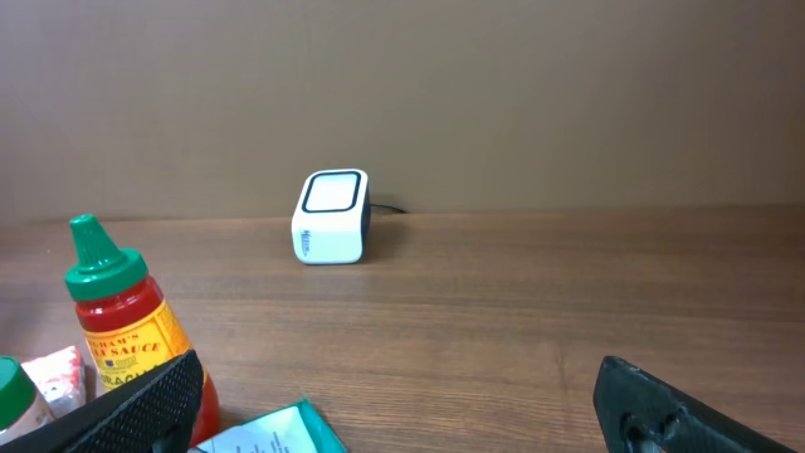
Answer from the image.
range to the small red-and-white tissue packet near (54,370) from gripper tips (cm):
40.1
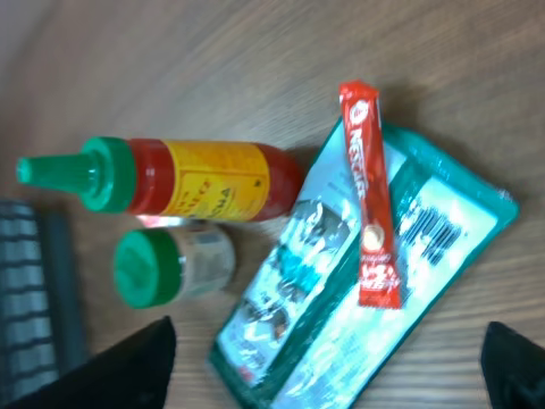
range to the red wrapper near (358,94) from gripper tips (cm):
18.1
